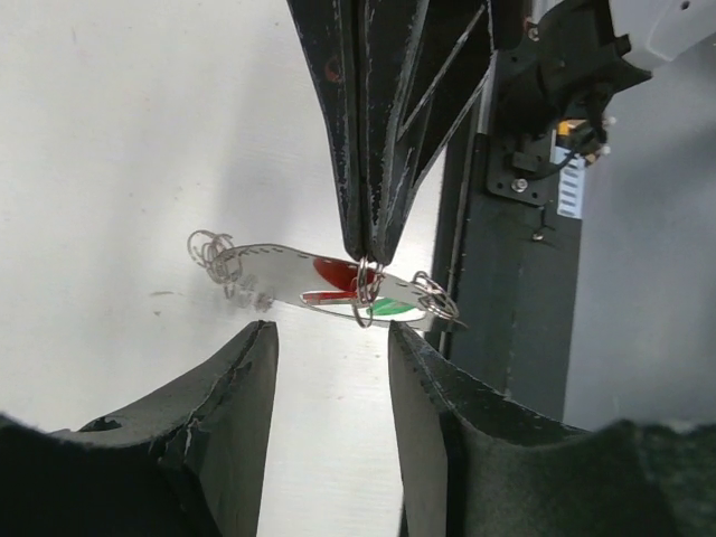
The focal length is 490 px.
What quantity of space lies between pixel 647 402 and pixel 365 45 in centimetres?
53.0

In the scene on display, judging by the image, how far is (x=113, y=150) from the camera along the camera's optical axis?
0.396 m

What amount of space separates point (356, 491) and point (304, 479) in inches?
1.85

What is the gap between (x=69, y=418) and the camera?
362 mm

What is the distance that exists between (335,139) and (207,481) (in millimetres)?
96

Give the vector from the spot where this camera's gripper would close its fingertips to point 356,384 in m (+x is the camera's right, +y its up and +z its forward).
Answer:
(0.006, -0.082, 0.280)

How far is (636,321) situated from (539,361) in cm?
12.8

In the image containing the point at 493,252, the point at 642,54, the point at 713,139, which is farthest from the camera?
the point at 713,139

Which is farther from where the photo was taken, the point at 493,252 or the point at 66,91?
the point at 493,252

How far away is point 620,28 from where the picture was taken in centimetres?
37.8

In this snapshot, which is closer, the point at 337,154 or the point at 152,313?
the point at 337,154

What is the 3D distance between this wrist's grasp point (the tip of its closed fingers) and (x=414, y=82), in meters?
0.078

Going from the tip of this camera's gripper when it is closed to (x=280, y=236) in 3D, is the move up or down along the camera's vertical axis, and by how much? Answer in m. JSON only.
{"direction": "up", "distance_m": 0.048}

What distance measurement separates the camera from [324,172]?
44.6 centimetres

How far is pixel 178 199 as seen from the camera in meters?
0.406

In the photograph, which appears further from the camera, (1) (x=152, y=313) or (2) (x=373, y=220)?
(1) (x=152, y=313)

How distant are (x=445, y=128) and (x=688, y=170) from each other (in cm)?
54.3

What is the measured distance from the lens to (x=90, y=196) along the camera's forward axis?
0.387m

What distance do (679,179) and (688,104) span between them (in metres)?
0.095

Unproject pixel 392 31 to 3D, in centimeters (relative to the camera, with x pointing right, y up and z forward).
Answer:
(0.8, 5.8, 12.0)

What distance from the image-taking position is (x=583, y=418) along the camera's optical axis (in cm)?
49.0

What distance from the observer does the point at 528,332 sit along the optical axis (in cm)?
48.4

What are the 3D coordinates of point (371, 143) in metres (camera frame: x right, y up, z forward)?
(0.004, 0.034, 0.133)

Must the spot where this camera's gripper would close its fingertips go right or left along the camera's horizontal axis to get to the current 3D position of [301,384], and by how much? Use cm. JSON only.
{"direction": "left", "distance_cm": 4.1}

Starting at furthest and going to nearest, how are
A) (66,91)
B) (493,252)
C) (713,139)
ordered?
(713,139), (493,252), (66,91)

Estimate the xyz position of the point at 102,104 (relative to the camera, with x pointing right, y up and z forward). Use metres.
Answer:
(-0.215, 0.138, 0.398)

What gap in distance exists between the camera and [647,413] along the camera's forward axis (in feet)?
1.684
